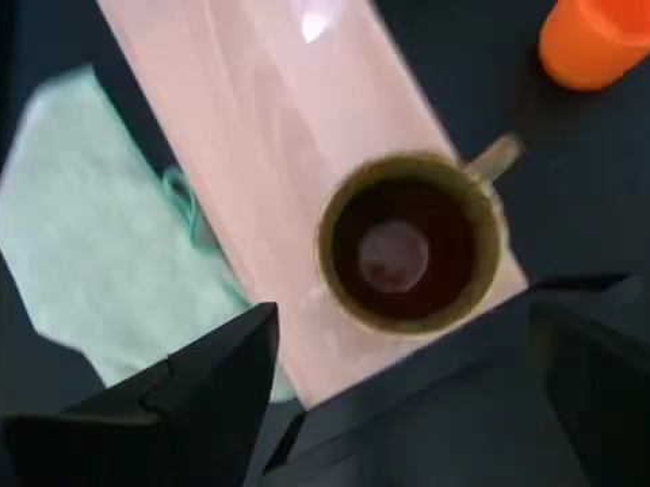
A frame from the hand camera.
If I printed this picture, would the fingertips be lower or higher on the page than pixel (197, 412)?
Higher.
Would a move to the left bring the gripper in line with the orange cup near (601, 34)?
No.
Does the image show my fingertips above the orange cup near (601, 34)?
No.
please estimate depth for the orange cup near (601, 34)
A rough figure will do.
12 inches.
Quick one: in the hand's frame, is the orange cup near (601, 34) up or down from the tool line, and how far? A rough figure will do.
4 inches up.
